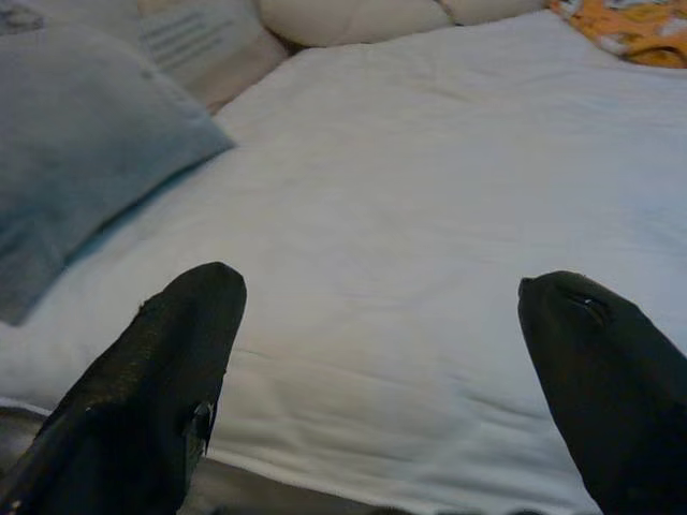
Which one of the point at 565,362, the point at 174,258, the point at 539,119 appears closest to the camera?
the point at 565,362

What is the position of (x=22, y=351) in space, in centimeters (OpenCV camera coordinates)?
(-30.3, 8.6, 40.7)

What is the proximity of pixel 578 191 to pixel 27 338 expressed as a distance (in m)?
0.554

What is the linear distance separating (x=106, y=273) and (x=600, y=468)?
489 mm

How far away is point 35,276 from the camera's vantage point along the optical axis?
1.442 ft

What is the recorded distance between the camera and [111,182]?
1.652ft

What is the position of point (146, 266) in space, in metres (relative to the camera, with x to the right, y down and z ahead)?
(-0.209, 0.008, 0.457)

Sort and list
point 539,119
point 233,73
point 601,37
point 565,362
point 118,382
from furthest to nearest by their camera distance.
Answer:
point 233,73
point 601,37
point 539,119
point 565,362
point 118,382

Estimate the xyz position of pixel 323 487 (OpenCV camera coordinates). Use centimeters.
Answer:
(-1.6, 17.0, 32.4)

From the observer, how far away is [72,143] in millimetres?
471

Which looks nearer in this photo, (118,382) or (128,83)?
(118,382)

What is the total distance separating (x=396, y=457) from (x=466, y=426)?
0.055 meters

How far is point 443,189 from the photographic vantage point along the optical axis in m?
0.478

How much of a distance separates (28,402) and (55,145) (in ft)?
0.850

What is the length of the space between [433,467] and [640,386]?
273 mm

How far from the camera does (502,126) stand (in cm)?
58.3

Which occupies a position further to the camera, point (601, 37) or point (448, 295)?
point (601, 37)

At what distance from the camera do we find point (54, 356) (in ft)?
1.309

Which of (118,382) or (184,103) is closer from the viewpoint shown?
(118,382)

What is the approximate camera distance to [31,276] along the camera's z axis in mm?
437

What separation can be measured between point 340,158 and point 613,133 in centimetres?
33.3

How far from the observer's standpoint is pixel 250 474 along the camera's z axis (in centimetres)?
34.6

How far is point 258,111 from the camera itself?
0.833m
